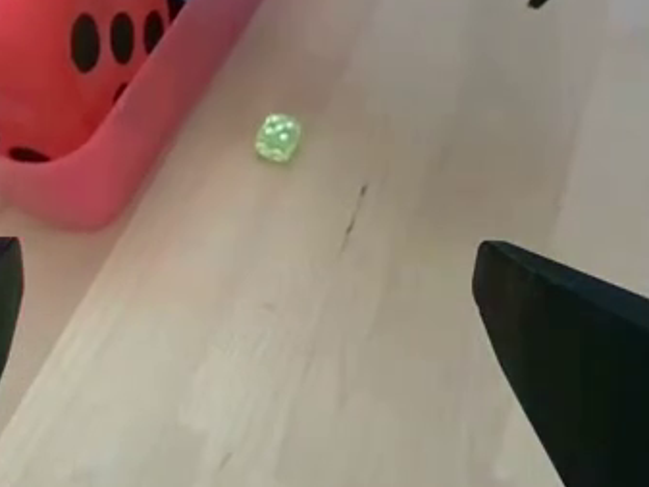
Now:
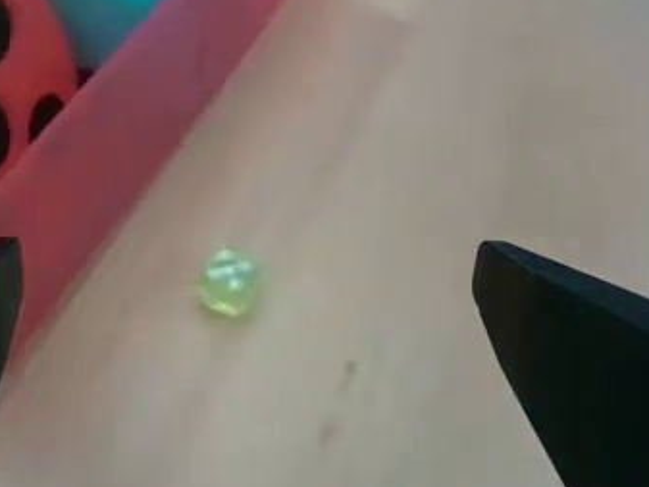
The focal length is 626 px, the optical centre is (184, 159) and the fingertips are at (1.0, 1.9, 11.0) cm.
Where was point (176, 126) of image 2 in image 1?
[232, 29]
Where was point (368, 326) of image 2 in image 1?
[376, 162]
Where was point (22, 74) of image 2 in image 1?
out of view
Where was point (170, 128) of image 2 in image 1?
[229, 30]
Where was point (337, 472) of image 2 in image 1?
[357, 252]
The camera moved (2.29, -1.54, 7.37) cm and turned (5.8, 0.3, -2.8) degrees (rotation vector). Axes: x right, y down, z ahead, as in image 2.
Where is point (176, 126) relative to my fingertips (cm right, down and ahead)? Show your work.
Same point in image 1: (232, 29)
Lens distortion: small
Corrected for the turn = (232, 29) rotated by (-5.8, -0.3, 2.8) degrees = (233, 96)
Disparity in x = 233 - 176 = 57 px
Pixels from centre = 233 - 184 = 49 px
Depth = (focal length · move right - pixels from centre · move ahead) / disparity = (626 · 2.29 - 49 · 7.37) / 57 = (1433.54 - 361.13) / 57 = 1072.41 / 57 = 18.8 cm
Right of the camera = (x - centre x) · depth / focal length = (176 - 184) · 18.8 / 626 = -0.2 cm
Down from the camera = (y - centre y) · depth / focal length = (126 - 159) · 18.8 / 626 = -1.0 cm
Offset = (right, down, depth) - fingertips = (-0.2, -1.0, 18.8) - (1.0, 1.9, 11.0) = (-1.2, -2.9, 7.8) cm
Is that point where the fingertips would close? no
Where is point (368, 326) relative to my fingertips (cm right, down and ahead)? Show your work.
Same point in image 1: (376, 162)
Lens distortion: small
Corrected for the turn = (376, 162) rotated by (-5.8, -0.3, 2.8) degrees = (372, 235)
Disparity in y = 235 - 326 = -91 px
Pixels from centre = 235 - 159 = 76 px
Depth = (focal length · move down - pixels from centre · move ahead) / disparity = (626 · (-1.54) - 76 · 7.37) / (-91) = (-964.04 - 560.12) / (-91) = -1524.16 / (-91) = 16.7 cm
Right of the camera = (x - centre x) · depth / focal length = (368 - 184) · 16.7 / 626 = 4.9 cm
Down from the camera = (y - centre y) · depth / focal length = (326 - 159) · 16.7 / 626 = 4.5 cm
Offset = (right, down, depth) - fingertips = (4.9, 4.5, 16.7) - (1.0, 1.9, 11.0) = (3.9, 2.6, 5.7) cm
Is that point where the fingertips would close? no
